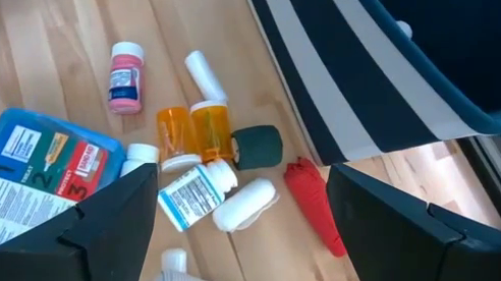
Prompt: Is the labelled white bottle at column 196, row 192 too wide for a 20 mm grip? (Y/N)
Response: Y

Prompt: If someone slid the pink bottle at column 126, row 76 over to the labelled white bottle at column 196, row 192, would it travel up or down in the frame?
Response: Down

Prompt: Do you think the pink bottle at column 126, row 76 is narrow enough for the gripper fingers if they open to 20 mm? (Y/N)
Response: N

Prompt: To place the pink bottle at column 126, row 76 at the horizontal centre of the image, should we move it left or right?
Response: Right

